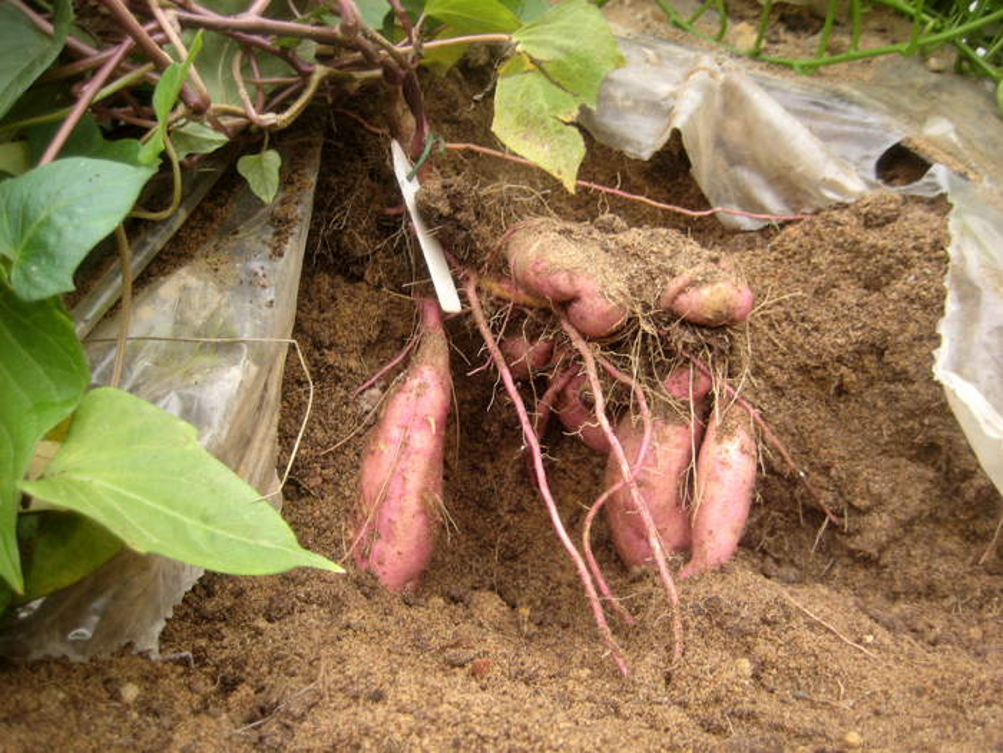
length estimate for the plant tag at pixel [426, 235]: 5 in
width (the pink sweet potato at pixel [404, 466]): 2 in
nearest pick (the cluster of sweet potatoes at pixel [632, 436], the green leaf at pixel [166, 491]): the green leaf
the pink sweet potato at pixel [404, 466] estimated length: 7 in
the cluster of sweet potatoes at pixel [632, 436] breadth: 11 in
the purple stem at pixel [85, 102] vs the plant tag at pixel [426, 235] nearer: the purple stem
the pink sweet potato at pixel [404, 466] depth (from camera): 21 in
